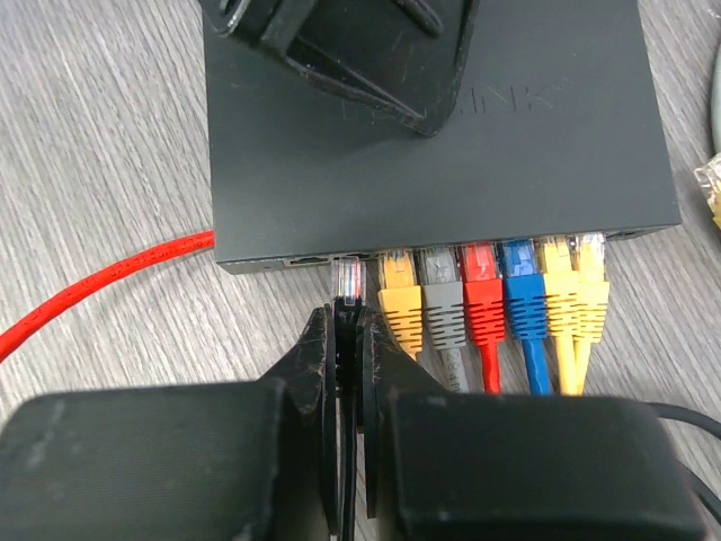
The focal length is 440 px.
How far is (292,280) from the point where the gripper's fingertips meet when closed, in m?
0.034

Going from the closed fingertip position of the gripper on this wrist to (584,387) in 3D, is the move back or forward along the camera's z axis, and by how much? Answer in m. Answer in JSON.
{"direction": "forward", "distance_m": 0.019}

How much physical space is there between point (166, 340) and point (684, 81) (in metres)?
0.238

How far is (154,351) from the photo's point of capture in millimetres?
164

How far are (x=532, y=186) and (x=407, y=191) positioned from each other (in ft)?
0.142

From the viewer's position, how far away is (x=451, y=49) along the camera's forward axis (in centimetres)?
11.9

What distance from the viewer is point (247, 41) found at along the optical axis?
0.076m

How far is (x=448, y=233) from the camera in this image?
0.481ft

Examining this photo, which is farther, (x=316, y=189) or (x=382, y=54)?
(x=316, y=189)

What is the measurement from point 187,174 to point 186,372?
7.6 cm

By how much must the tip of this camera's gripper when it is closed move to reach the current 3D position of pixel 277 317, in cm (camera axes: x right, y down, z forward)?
(-2.9, 0.0, 1.8)

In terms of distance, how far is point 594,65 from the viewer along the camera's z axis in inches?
6.07

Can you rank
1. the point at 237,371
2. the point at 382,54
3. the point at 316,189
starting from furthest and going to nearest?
1. the point at 237,371
2. the point at 316,189
3. the point at 382,54

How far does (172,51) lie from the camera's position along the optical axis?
178mm

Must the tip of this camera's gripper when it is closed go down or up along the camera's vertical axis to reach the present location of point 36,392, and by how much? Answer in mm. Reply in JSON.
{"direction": "down", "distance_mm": 27}

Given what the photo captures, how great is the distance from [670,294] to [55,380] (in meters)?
0.239

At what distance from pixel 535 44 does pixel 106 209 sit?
0.170 m

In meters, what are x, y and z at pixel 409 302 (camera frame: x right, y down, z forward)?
(0.015, 0.011, 0.144)

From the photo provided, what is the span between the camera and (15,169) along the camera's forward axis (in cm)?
16.9

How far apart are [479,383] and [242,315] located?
91 mm

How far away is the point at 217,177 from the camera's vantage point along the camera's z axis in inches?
5.48

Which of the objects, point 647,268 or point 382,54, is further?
point 647,268

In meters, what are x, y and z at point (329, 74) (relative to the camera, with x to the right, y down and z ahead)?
(-0.007, -0.043, 0.097)

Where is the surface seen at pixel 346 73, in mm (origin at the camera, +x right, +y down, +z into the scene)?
(-4, -47, 105)

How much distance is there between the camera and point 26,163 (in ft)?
0.557

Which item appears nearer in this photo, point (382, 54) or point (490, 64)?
point (382, 54)

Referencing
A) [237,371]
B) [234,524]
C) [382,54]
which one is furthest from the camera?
[237,371]
